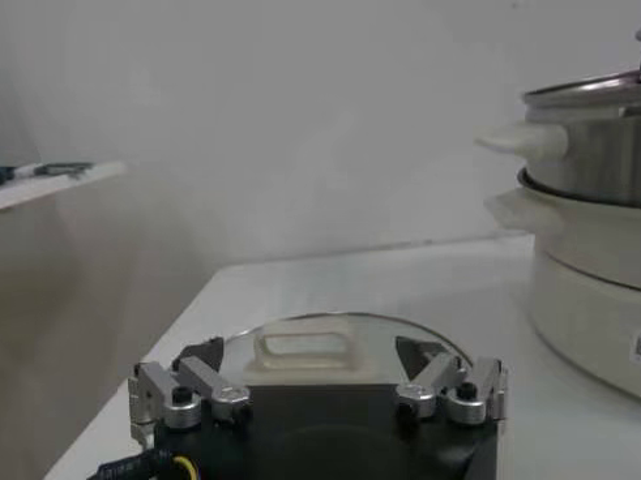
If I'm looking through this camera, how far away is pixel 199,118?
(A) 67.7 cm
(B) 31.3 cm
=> A
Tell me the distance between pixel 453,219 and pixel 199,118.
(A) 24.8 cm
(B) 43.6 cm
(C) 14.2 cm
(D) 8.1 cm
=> B
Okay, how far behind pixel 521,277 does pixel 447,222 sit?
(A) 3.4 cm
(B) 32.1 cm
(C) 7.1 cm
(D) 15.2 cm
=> D
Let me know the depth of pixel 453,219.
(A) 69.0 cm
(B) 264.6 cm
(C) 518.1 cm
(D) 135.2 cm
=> A
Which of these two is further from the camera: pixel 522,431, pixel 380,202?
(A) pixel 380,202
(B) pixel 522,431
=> A
